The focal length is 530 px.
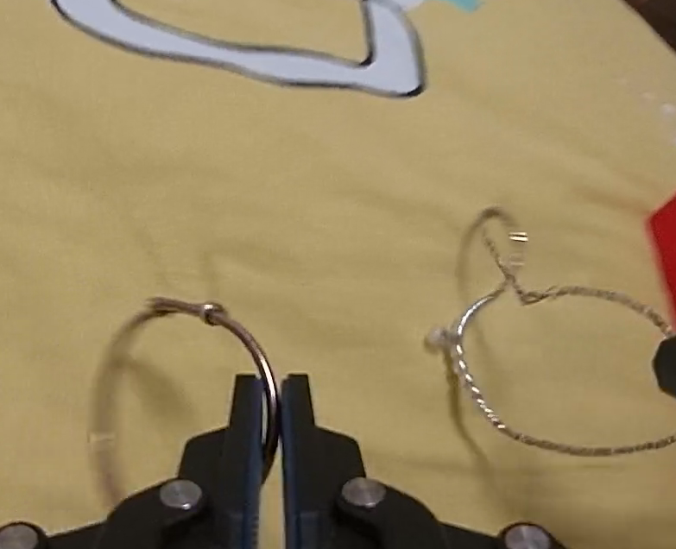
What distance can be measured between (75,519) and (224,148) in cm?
16.7

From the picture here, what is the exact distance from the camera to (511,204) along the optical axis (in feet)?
0.91

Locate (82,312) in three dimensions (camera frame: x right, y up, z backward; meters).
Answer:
(-0.089, -0.014, -0.171)

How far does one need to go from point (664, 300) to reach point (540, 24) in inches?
13.18

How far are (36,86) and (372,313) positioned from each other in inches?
7.52

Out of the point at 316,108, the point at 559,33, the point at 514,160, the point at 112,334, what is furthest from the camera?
the point at 559,33

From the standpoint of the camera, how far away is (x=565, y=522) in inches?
7.52

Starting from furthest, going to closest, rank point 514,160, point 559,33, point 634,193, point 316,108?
point 559,33, point 634,193, point 514,160, point 316,108

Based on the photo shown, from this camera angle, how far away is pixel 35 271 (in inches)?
6.77

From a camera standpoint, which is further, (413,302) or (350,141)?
(350,141)

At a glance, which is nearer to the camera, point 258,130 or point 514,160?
point 258,130

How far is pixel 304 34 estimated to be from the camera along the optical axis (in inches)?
11.87

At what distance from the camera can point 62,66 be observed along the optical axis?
227 millimetres

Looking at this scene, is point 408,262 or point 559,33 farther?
point 559,33

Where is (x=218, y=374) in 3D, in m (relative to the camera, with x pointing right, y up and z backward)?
(-0.041, -0.035, -0.178)

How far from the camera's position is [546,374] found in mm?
226

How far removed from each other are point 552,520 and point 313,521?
0.525 ft

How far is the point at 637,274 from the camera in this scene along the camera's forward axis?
29.1 centimetres

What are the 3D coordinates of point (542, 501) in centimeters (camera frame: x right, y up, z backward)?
(8.6, -9.2, -19.3)

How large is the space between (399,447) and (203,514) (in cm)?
12.1

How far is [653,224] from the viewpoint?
316mm

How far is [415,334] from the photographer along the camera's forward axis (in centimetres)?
21.3

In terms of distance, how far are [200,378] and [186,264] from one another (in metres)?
0.05
